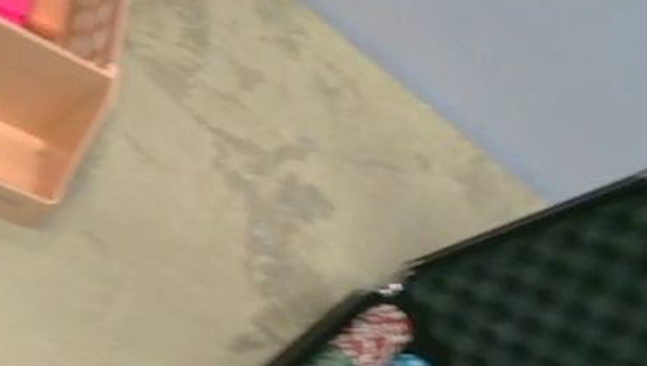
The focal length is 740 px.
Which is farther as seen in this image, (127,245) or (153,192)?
(153,192)

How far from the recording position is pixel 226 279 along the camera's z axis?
51.5 cm

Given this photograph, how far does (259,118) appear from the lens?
1.957ft

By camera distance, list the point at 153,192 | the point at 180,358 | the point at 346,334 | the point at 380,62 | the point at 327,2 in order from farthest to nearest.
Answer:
the point at 380,62 → the point at 327,2 → the point at 346,334 → the point at 153,192 → the point at 180,358

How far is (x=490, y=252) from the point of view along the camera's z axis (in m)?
0.558

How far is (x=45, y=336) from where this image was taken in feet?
1.317

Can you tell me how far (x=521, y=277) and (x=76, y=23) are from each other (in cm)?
35.4

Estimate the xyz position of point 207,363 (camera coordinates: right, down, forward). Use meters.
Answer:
(-0.077, 0.120, 0.477)

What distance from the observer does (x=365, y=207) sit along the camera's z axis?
2.141 feet

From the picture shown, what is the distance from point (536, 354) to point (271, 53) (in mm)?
317

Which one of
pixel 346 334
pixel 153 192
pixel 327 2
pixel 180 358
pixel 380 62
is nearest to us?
pixel 180 358

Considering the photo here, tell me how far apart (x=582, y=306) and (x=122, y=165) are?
0.334 meters

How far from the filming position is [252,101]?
1.957 ft

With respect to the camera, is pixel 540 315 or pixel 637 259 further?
pixel 540 315

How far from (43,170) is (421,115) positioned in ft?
1.417

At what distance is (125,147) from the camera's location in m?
0.492

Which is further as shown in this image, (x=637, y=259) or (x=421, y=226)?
(x=421, y=226)

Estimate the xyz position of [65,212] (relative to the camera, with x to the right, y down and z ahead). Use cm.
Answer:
(-16.1, 1.8, 44.1)

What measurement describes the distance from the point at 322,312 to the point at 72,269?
0.697 feet

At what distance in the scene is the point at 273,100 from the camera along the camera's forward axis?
0.616 metres

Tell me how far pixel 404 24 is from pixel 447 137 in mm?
138

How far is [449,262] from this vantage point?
570mm

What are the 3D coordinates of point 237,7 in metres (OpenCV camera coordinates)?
(-0.074, -0.144, 0.623)
